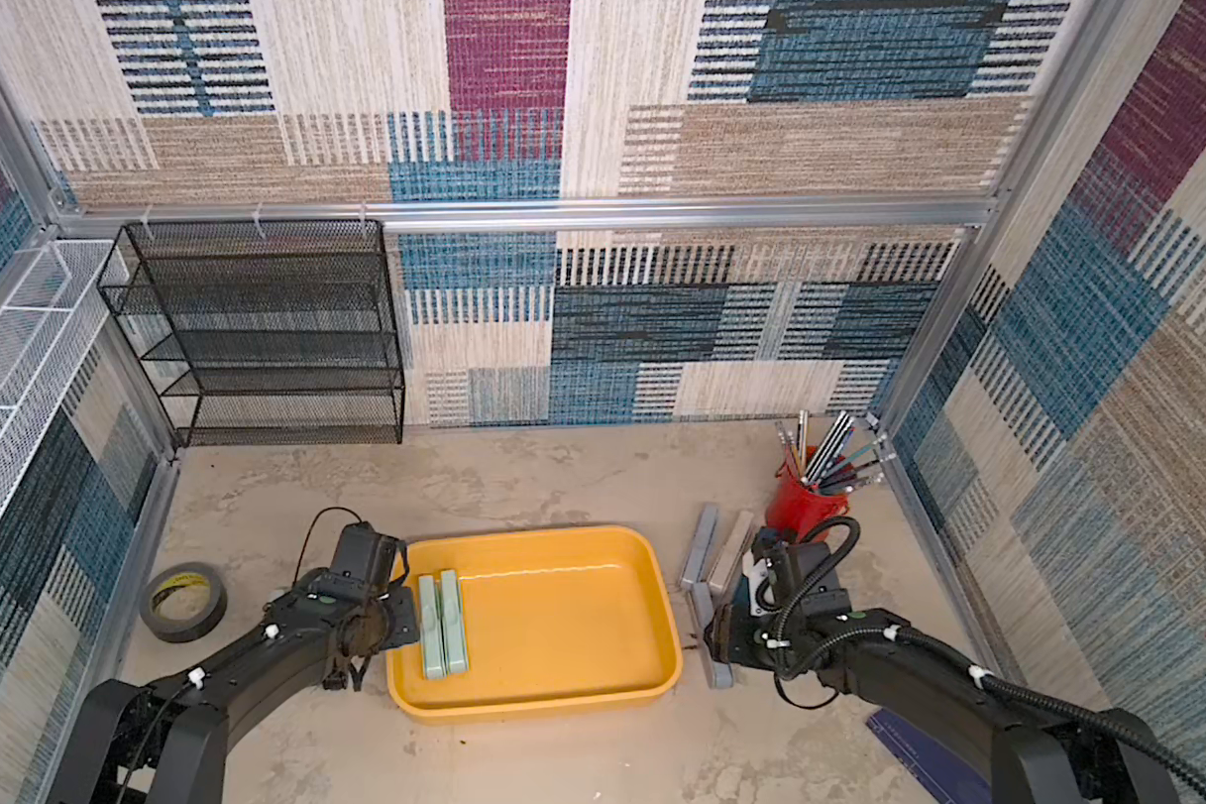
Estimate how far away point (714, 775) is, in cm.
87.9
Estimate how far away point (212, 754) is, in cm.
46.2
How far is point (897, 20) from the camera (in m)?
0.81
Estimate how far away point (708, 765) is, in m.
0.89
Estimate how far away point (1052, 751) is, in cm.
45.6
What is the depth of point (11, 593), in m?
0.87
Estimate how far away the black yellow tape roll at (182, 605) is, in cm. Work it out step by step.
True span: about 11.5 cm
Endpoints: (140, 605), (225, 605)
Apparent span = 225 - 140 = 85 px
Focal length: about 750 px
Distance = focal length * true span / apparent span = 750 * 11.5 / 85 = 101.5 cm
